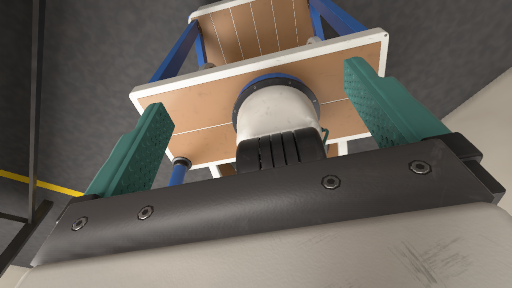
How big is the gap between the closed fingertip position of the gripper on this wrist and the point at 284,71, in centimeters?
34.5

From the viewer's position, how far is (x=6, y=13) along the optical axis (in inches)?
44.44

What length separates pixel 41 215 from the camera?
6.389 feet

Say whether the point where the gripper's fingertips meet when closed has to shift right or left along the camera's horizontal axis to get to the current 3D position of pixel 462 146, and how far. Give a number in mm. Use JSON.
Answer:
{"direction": "right", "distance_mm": 64}

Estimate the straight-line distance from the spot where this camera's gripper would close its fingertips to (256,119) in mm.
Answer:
268

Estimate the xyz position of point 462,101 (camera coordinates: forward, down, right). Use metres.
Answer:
(1.496, -0.264, 1.283)

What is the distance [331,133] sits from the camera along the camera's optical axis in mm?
575

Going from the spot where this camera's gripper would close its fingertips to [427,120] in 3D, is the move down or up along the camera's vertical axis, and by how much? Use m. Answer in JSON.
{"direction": "down", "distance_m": 0.022}

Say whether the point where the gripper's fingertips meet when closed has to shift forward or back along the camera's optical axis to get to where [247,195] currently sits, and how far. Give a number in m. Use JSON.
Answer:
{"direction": "back", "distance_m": 0.087}

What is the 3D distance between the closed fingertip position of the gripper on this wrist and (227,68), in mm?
347

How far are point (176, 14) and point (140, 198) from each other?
1.295m

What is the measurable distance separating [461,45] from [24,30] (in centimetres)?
221.9

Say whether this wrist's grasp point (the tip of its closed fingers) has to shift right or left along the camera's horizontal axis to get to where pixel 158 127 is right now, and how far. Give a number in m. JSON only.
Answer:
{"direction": "left", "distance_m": 0.054}

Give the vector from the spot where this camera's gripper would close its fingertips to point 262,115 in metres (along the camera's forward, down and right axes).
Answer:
(0.267, -0.019, 0.014)

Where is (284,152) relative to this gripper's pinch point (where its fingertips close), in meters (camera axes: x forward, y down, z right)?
(0.182, 0.042, 0.042)

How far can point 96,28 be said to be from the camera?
1.179 metres

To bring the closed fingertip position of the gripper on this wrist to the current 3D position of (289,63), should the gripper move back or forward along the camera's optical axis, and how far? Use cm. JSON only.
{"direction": "forward", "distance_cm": 31.1}

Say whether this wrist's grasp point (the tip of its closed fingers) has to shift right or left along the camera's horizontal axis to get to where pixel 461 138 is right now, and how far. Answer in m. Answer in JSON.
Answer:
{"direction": "right", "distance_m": 0.066}

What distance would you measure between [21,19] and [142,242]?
5.437 ft

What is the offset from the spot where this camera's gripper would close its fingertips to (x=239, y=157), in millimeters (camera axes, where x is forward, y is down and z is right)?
(191, 49, -21)
